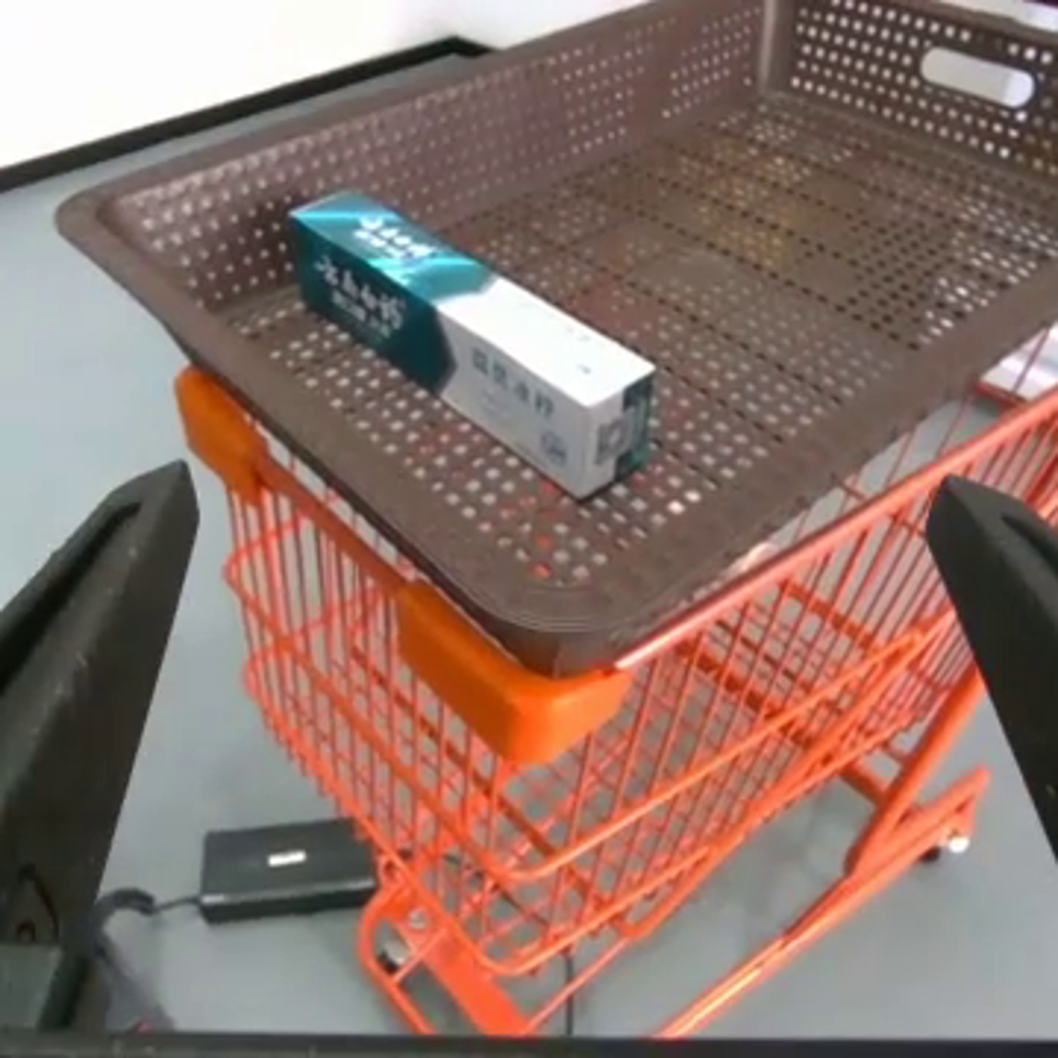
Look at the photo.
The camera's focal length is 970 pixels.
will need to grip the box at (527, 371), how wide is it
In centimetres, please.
6.3 cm.

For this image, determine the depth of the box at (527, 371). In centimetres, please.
40.4 cm.

